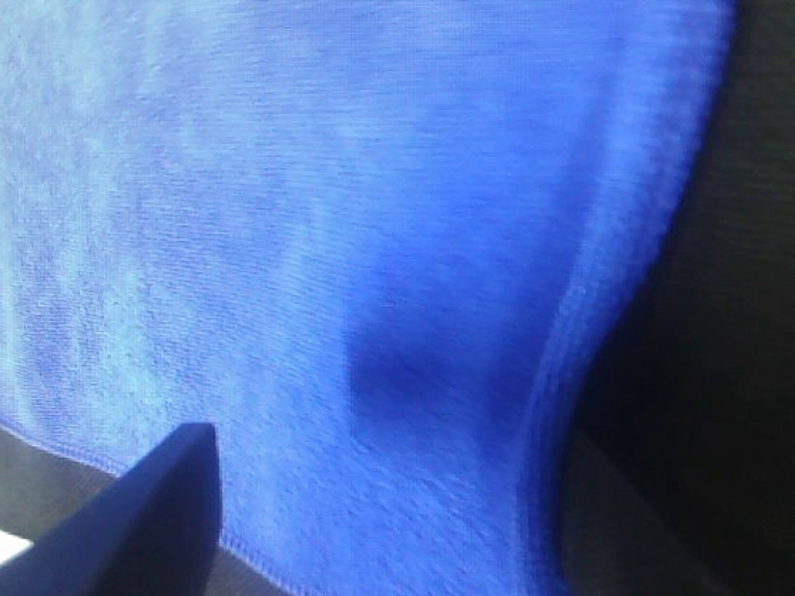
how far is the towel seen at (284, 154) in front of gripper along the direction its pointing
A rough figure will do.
That'd be 3cm.
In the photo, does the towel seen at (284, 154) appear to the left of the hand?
yes
